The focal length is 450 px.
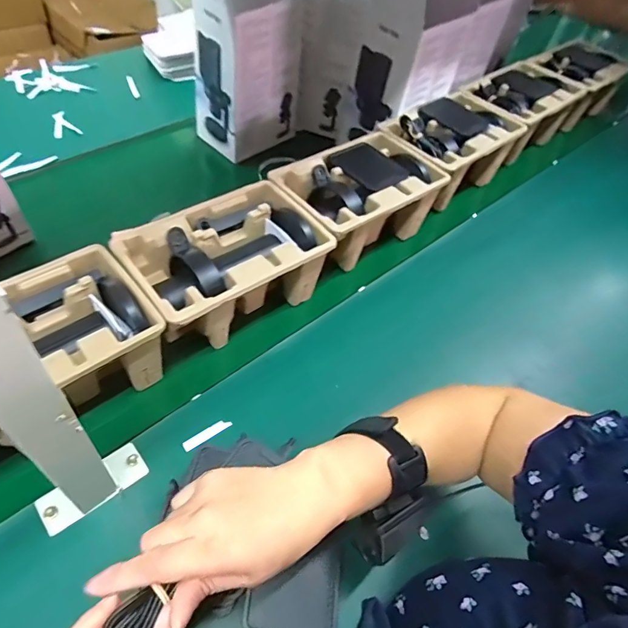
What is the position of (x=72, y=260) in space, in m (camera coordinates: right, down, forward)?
(-0.264, -0.058, 0.465)

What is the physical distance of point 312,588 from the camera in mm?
384

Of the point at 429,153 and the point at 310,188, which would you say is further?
the point at 429,153

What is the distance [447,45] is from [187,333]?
627 mm

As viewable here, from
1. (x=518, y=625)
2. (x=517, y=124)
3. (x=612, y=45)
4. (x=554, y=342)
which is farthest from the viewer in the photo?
(x=612, y=45)

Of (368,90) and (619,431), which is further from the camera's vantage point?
(368,90)

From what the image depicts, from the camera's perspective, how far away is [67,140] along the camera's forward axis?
0.761 m

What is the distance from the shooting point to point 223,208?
0.553 metres

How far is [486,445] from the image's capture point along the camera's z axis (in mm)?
355

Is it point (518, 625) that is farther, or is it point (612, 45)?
point (612, 45)

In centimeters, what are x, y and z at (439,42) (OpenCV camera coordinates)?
(19.7, -43.3, 75.0)

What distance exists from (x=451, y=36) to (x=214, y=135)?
418 millimetres

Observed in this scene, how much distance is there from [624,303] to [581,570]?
3.493 feet

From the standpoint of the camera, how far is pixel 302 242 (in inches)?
21.62

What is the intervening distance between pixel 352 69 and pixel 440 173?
265mm

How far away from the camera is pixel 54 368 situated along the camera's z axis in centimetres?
38.2

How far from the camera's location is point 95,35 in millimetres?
1423

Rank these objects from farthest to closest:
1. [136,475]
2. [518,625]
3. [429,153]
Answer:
[429,153] → [136,475] → [518,625]

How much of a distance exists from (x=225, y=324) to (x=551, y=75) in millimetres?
845

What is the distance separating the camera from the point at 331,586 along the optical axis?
386mm

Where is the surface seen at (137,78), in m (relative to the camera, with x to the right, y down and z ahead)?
(-0.375, -0.495, 0.927)

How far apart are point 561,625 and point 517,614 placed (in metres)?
0.024

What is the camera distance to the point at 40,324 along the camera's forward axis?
17.17 inches
